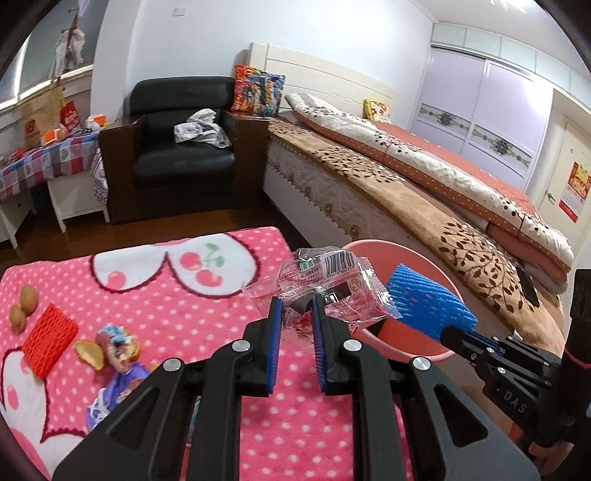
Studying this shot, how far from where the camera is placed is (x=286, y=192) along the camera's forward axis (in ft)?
3.643

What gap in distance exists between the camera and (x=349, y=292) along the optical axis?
0.137m

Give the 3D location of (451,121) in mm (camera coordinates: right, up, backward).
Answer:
(1910, 1512, -2011)

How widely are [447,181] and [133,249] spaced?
868 millimetres

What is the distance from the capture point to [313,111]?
121.4 centimetres

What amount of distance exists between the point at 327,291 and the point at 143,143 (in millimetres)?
1391

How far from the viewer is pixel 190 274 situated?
26.6cm

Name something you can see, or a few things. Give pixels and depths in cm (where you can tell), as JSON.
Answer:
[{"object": "peel", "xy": [88, 353]}, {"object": "clear plastic wrapper", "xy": [329, 288]}, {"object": "pink bucket", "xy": [372, 245], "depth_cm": 35.4}, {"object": "blue net", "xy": [424, 299]}, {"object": "red foam net", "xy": [50, 335]}, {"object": "black armchair", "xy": [181, 147], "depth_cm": 101.6}]

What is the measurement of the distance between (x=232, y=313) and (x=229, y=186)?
106.3cm

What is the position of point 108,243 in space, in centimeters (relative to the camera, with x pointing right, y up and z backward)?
(-95.7, 0.2, -86.4)

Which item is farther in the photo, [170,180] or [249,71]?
[249,71]

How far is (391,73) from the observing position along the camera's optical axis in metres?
1.857

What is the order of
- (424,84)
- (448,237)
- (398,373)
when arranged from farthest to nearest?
(424,84), (448,237), (398,373)

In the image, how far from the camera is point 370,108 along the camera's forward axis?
183.9 centimetres

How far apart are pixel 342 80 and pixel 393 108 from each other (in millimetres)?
838

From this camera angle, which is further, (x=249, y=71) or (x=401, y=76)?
(x=401, y=76)

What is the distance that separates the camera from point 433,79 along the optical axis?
6.533 feet

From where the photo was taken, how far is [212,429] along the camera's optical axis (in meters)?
0.039
